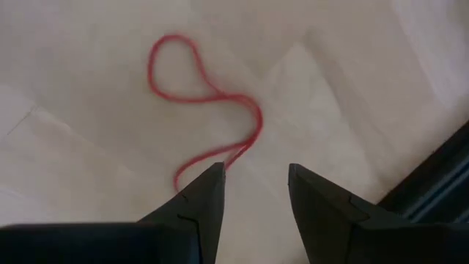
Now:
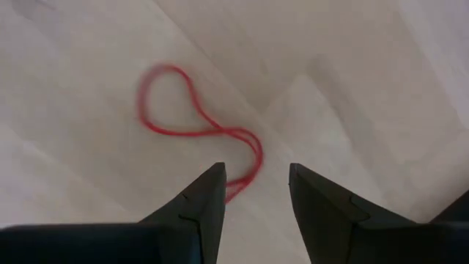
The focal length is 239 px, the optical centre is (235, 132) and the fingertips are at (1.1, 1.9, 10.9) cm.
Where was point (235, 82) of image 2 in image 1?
[237, 50]
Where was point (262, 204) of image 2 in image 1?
[261, 165]
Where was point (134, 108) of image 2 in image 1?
[143, 76]
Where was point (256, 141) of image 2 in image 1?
[255, 107]
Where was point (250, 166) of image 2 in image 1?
[251, 130]
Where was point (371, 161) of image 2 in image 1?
[356, 124]
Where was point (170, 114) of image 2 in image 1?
[177, 81]
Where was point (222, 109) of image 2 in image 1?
[224, 76]
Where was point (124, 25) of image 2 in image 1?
out of view
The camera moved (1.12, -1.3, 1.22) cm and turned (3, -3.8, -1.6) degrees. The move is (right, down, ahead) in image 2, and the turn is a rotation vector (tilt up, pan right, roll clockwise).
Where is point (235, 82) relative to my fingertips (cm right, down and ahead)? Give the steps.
Same point in image 1: (237, 50)
Lens distortion: small
Without the rotation = (237, 50) rotated by (-3, 3.8, 1.6) degrees = (255, 64)
Parallax in x = 255 − 235 = 20 px
Pixels from centre = 255 − 235 = 20 px
Depth = (focal length × move right − pixels from centre × move ahead) / parallax = (239 × 1.12 − 20 × 1.22) / 20 = (267.68 − 24.4) / 20 = 243.28 / 20 = 12.2 cm
Right of the camera = (x − centre x) × depth / focal length = (235 − 235) × 12.2 / 239 = 0.0 cm
Down from the camera = (y − centre y) × depth / focal length = (82 − 132) × 12.2 / 239 = -2.6 cm
Offset = (right, down, depth) − fingertips = (0.0, -2.6, 12.2) − (1.1, 1.9, 10.9) = (-1.1, -4.5, 1.3) cm
Is that point where the fingertips would close? no
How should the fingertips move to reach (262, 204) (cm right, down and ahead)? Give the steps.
Same point in image 1: (261, 165)
Lens distortion: small
Without the rotation = (261, 165) rotated by (-3, 3.8, 1.6) degrees = (276, 179)
Parallax in y = 179 − 204 = -25 px
Pixels from centre = 179 − 132 = 47 px
Depth = (focal length × move down − pixels from centre × move ahead) / parallax = (239 × (-1.3) − 47 × 1.22) / (-25) = (-310.7 − 57.34) / (-25) = -368.04 / (-25) = 14.7 cm
Right of the camera = (x − centre x) × depth / focal length = (262 − 235) × 14.7 / 239 = 1.7 cm
Down from the camera = (y − centre y) × depth / focal length = (204 − 132) × 14.7 / 239 = 4.4 cm
Offset = (right, down, depth) − fingertips = (1.7, 4.4, 14.7) − (1.1, 1.9, 10.9) = (0.6, 2.5, 3.8) cm
Is that point where the fingertips would close? no
